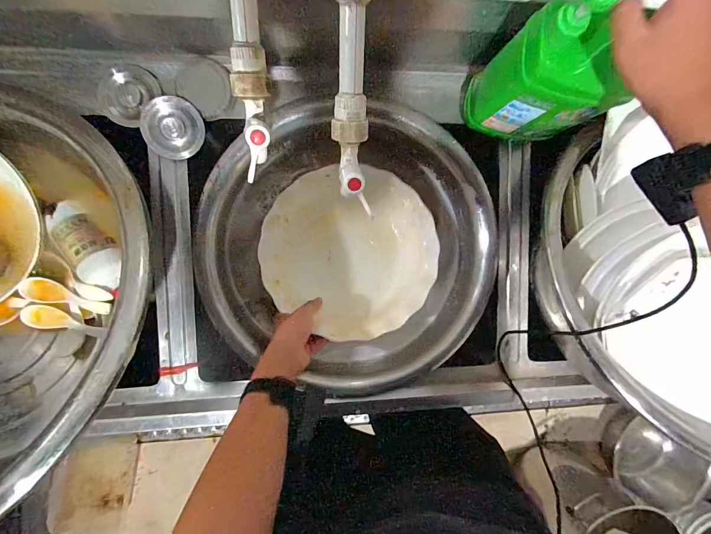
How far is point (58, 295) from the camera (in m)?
0.530
